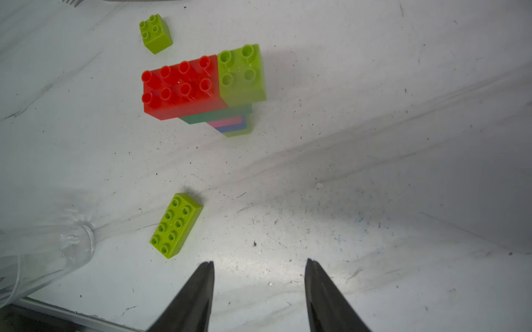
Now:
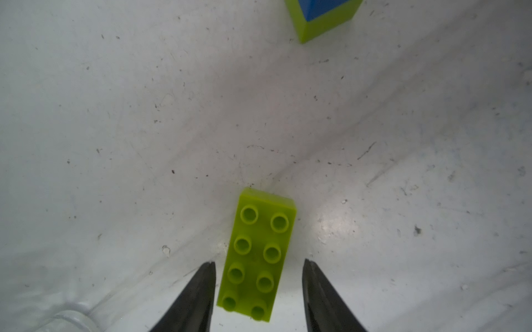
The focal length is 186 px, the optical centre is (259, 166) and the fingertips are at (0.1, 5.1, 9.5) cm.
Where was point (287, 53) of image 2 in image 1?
[221, 138]
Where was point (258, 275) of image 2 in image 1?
[169, 232]
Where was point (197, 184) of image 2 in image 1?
[164, 184]
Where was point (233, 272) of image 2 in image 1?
[160, 226]
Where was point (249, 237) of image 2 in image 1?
[172, 213]
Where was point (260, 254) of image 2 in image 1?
[173, 222]
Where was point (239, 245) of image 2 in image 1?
[167, 215]
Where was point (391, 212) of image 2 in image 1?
[245, 230]
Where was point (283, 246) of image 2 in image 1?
[183, 222]
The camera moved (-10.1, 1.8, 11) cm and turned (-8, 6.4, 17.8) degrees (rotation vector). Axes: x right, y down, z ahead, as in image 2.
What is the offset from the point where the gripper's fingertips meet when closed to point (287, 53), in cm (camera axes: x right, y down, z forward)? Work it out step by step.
Same point in image 1: (221, 138)
Lens distortion: small
With the camera's turn undone = (221, 138) rotated by (8, -6.4, -17.8) degrees = (186, 127)
Shift in x = 186 - 287 = -101 px
Pixels from centre = 186 - 259 = -73 px
Depth = (focal length × move right - pixels from centre × move ahead) / shift = (186 × (-10.1) - (-73) × 11) / (-101) = (-1878.6 - (-803)) / (-101) = -1075.6 / (-101) = 10.6 cm
Right of the camera ≈ 1.6 cm
Down from the camera ≈ -6.0 cm
Offset = (right, down, depth) - fingertips = (1.6, -6.0, 10.6) - (0.1, 5.1, 9.5) = (1.5, -11.1, 1.1) cm
Between the fingers? no
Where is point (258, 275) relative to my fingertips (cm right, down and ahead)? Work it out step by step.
Same point in image 1: (169, 232)
Lens distortion: small
With the camera's turn undone = (169, 232) rotated by (8, -6.4, -17.8) degrees = (169, 234)
Shift in x = 169 - 258 = -89 px
Pixels from centre = 169 - 259 = -90 px
Depth = (focal length × move right - pixels from centre × move ahead) / shift = (186 × (-10.1) - (-90) × 11) / (-89) = (-1878.6 - (-990)) / (-89) = -888.6 / (-89) = 10.0 cm
Right of the camera ≈ 0.0 cm
Down from the camera ≈ 5.5 cm
Offset = (right, down, depth) - fingertips = (0.0, 5.5, 10.0) - (0.1, 5.1, 9.5) = (-0.1, 0.4, 0.5) cm
Between the fingers? yes
